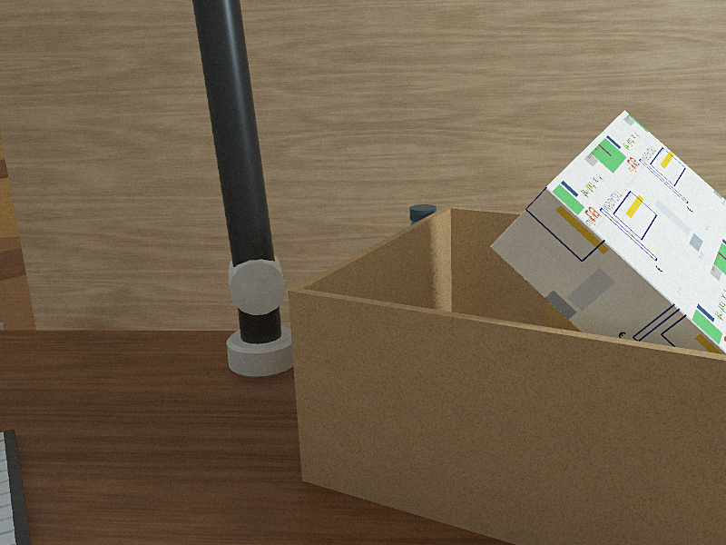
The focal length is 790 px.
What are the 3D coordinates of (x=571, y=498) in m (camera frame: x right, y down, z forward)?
(0.143, 0.154, 0.540)

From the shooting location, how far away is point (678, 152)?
1158mm

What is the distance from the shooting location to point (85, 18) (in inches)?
47.00

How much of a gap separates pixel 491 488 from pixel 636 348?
0.517 feet

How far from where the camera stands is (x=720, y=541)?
0.495m

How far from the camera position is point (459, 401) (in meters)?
0.563

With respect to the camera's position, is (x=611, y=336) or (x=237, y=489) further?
(x=237, y=489)

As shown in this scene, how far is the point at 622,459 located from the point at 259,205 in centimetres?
45.6

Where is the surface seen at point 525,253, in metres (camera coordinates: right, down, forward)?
(0.109, -0.012, 0.528)

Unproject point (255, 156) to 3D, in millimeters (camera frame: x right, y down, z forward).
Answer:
(-110, -119, 808)

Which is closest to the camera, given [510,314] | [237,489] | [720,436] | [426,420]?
[720,436]

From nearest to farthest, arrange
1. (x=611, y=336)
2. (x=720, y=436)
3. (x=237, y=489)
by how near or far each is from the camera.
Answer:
(x=720, y=436)
(x=611, y=336)
(x=237, y=489)

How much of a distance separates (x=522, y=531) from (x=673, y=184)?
0.952 feet

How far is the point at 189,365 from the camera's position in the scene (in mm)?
900

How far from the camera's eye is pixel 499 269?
0.839 metres

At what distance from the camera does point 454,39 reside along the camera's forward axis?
1.144 metres

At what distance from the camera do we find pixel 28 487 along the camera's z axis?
0.674 meters

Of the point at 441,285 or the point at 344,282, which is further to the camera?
the point at 441,285

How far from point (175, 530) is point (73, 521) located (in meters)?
0.087

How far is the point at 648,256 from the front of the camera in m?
0.515

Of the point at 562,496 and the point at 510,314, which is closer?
the point at 562,496

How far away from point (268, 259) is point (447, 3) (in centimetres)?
52.0

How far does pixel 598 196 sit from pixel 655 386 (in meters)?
0.132
